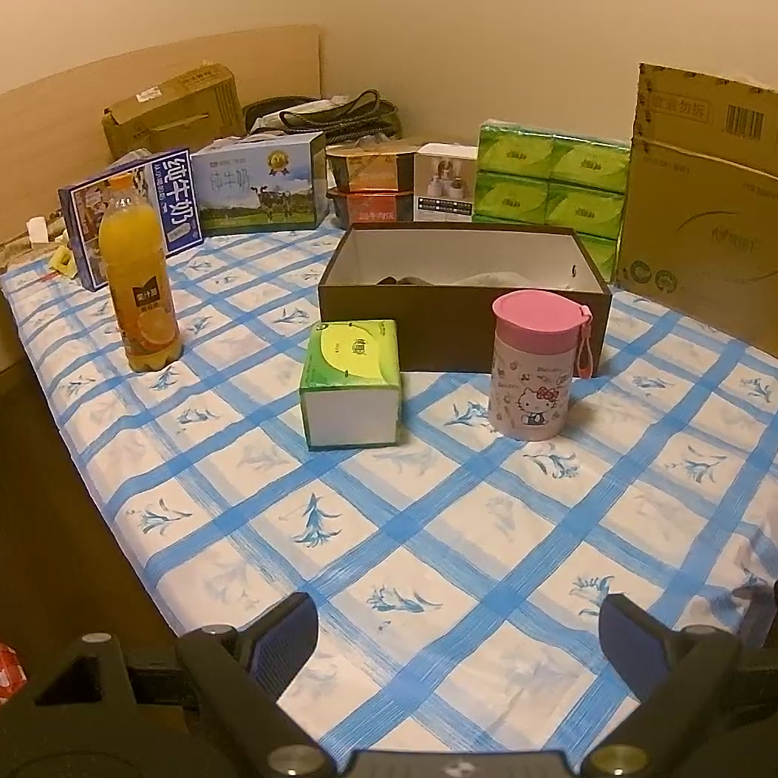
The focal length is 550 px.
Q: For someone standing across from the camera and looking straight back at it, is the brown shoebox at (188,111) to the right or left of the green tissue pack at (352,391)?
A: Right.
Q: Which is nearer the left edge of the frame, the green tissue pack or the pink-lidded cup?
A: The green tissue pack.
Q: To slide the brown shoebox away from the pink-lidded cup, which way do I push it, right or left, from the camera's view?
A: Left.
